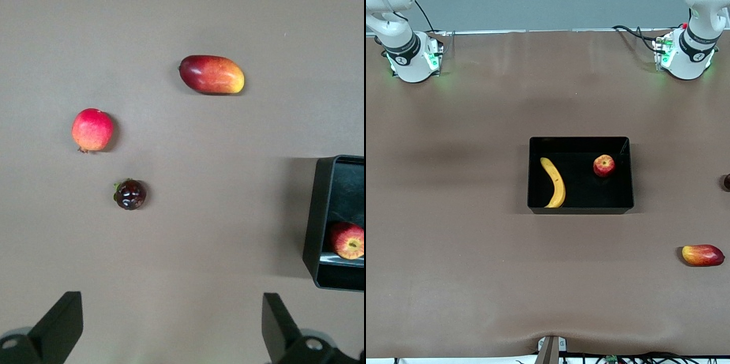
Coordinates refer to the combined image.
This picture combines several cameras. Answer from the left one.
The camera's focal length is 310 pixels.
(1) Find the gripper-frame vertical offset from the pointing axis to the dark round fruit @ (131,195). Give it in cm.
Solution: up 2.0 cm
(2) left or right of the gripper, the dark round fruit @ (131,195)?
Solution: left
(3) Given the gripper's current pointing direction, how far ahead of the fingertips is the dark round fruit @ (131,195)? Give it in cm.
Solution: approximately 43.2 cm
